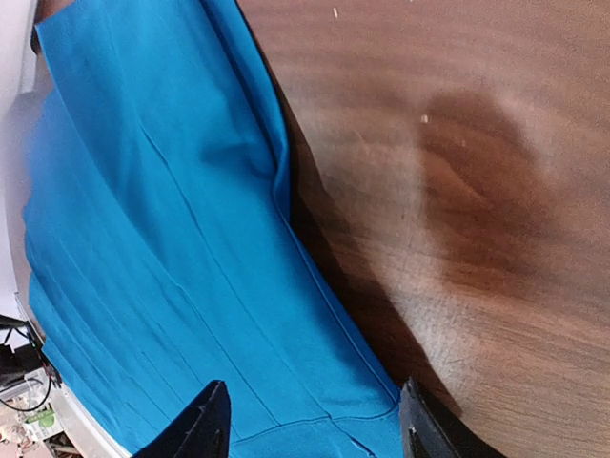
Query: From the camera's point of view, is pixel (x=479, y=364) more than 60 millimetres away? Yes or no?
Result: Yes
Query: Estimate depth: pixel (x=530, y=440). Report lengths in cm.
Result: 10.7 centimetres
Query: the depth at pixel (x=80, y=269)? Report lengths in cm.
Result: 25.3 centimetres
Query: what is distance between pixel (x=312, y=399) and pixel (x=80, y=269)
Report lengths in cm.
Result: 24.7 centimetres
